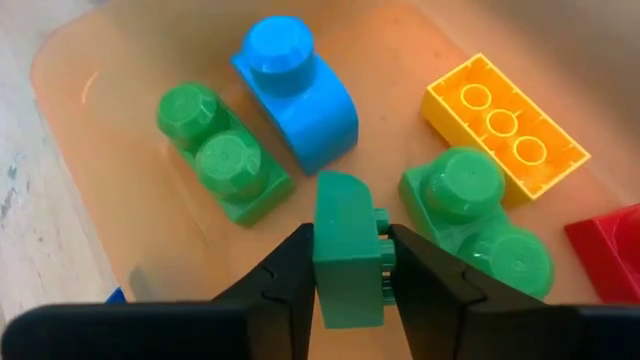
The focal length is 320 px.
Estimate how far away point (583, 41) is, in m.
0.15
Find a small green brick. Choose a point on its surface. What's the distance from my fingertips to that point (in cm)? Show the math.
Where the fingertips would meet: at (352, 236), depth ≈ 10.9 cm
Small green brick: at (354, 255), depth ≈ 8.6 cm
Ahead = object depth - fingertip depth = 8.6 - 10.9 = -2.3 cm
Right of the fingertips ≈ -0.2 cm
Down from the fingertips ≈ 0.1 cm
Distance = √(ahead² + right² + down²) = √((-2.3)² + (-0.2)² + 0.1²) = 2.3 cm
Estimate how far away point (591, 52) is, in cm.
14.7
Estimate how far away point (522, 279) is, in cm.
10.6
